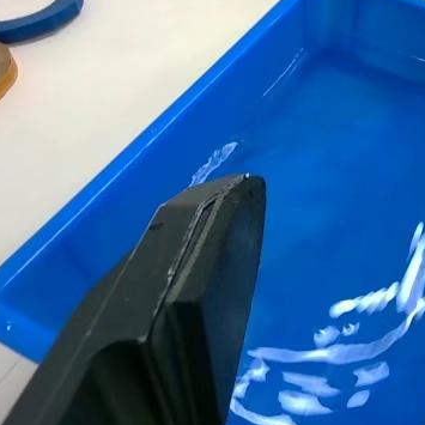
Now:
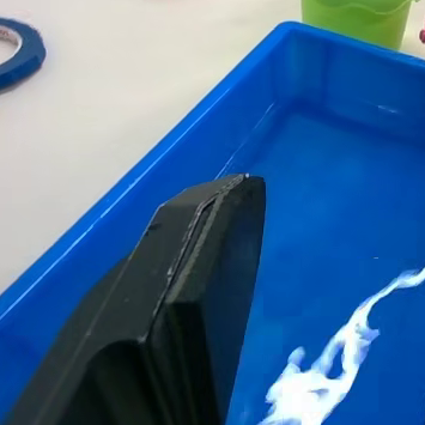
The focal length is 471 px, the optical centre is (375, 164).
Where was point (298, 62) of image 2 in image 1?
[329, 10]
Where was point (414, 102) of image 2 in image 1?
out of view
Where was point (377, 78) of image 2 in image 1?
[407, 27]
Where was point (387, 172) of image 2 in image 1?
[414, 121]
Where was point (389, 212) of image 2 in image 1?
[416, 158]
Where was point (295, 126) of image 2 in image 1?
[324, 74]
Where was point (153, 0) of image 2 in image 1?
out of view
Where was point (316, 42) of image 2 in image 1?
out of view
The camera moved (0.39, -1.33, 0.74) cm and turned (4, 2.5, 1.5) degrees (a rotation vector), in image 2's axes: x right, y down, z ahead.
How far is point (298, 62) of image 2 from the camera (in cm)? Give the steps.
In image 1: (329, 10)
Lens distortion: small
Without the rotation = (329, 10) rotated by (-4, -2.5, -1.5) degrees = (306, 46)
Disparity in y = 46 - 62 = -16 px
Pixels from centre = 46 - 164 = -118 px
Depth = (focal length * move down - pixels from centre * move ahead) / disparity = (471 * (-1.33) - (-118) * 0.74) / (-16) = (-626.43 - (-87.32)) / (-16) = -539.11 / (-16) = 33.7 cm
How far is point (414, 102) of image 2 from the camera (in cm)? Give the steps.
In image 1: out of view, so can't triangulate
Depth ~ 32.6 cm
